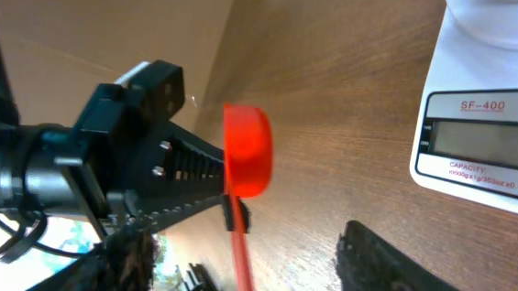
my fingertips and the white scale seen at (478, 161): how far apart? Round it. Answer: 15 cm
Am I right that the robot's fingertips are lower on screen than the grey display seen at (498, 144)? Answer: yes
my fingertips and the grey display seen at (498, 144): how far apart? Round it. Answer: 15 cm
